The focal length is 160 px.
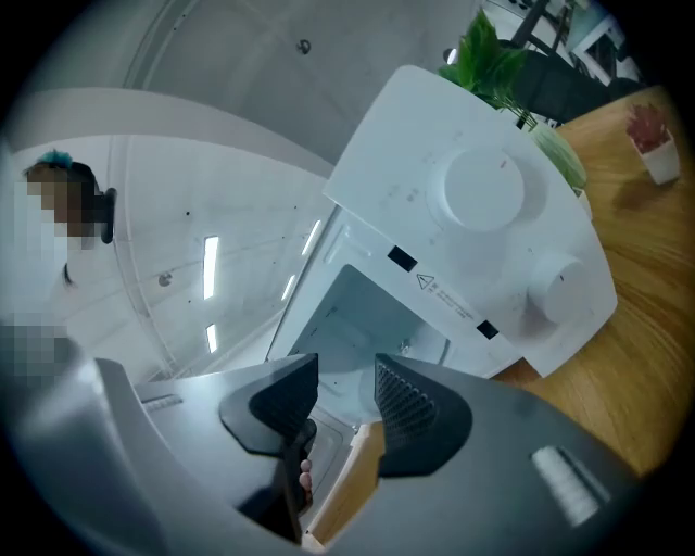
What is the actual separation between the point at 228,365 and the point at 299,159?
527.5cm

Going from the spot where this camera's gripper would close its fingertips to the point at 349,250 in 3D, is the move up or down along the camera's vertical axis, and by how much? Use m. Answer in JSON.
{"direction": "up", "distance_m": 0.073}

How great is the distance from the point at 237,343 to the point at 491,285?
5.67 meters

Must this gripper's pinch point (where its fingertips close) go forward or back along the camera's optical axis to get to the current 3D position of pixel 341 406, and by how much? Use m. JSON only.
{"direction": "forward", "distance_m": 0.178}

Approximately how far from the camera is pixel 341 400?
297 millimetres

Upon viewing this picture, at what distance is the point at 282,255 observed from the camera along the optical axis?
13.567 ft

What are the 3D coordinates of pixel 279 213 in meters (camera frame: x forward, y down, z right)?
(3.111, -1.257, -1.381)

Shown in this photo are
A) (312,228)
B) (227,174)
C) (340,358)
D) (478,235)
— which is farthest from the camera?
(312,228)

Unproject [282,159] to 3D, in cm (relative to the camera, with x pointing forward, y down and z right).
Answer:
(124.1, -103.9, -57.6)

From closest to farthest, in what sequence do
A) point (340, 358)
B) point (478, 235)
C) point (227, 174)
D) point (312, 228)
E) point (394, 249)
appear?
point (478, 235) < point (394, 249) < point (340, 358) < point (227, 174) < point (312, 228)

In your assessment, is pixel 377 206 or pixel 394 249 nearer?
pixel 377 206

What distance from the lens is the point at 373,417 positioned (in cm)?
23.2

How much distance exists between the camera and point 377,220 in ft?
0.29

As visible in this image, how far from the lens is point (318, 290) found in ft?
0.54

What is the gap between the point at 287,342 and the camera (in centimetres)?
22.5

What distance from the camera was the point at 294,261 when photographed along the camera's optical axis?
15.676 feet

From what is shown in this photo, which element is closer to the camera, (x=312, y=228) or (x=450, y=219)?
(x=450, y=219)

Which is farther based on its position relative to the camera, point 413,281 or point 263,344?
point 263,344

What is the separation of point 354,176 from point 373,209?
2.1 cm

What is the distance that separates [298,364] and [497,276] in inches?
4.85

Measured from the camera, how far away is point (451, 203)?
0.07 m

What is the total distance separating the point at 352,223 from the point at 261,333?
222.46 inches

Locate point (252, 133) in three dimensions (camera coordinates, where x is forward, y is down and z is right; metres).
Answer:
(0.834, -0.987, -0.658)

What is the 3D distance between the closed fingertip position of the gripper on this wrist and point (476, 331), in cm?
12.0

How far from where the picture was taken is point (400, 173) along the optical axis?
0.238ft

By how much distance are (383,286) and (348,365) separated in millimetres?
326

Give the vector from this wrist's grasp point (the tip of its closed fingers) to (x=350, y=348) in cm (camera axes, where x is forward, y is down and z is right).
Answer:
(31.7, 14.6, 1.5)
